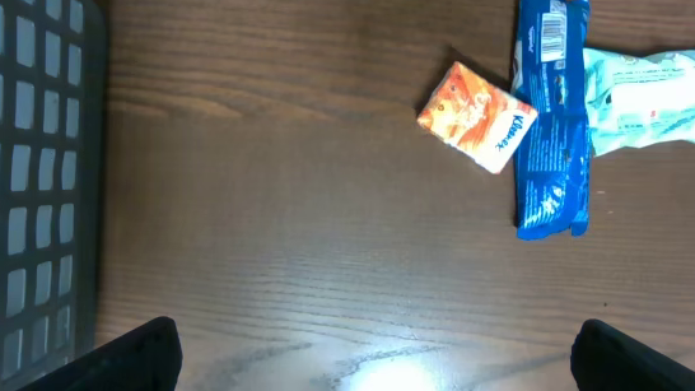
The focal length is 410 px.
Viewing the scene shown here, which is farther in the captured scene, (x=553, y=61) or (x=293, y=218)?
(x=293, y=218)

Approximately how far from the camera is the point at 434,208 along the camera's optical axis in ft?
1.07

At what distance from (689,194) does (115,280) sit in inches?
18.49

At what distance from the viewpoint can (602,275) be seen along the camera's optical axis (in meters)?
0.32

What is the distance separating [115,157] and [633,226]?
0.42m

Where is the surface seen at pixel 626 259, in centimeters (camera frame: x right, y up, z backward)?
(22.4, -5.1, -31.6)

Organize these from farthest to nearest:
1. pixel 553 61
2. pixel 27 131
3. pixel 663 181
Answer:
pixel 663 181
pixel 553 61
pixel 27 131

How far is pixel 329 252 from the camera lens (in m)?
0.33

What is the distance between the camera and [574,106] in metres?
0.28

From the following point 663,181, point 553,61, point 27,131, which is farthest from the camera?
point 663,181

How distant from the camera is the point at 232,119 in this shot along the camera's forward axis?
337mm

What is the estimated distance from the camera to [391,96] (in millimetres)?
327

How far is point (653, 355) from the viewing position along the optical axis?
0.07 metres

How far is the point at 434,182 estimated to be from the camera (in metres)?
0.33

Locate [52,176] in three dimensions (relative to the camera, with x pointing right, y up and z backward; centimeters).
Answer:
(-18.8, 1.2, -27.5)

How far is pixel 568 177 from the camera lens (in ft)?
0.94

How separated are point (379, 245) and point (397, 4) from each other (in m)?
0.19

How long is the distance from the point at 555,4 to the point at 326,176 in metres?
0.21

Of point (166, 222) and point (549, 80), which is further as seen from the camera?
point (166, 222)

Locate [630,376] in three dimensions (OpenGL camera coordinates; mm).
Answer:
(52, -33, -72)

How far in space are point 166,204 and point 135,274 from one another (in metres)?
0.06

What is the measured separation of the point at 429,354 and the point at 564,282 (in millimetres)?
123
